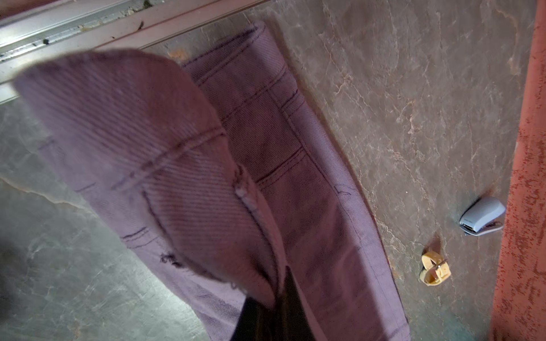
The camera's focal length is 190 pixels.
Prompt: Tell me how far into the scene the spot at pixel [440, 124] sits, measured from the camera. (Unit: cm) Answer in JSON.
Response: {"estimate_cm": 24.1}

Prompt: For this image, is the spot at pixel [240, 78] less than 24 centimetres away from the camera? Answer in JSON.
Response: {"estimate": true}

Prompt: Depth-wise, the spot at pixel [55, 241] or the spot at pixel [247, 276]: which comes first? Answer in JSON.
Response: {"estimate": "spot at pixel [247, 276]"}

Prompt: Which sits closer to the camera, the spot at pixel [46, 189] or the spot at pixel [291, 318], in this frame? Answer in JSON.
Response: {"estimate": "spot at pixel [291, 318]"}

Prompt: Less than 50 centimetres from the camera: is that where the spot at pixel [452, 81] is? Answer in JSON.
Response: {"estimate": true}

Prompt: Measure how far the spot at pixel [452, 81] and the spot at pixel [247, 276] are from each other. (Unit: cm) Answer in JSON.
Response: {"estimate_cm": 30.3}

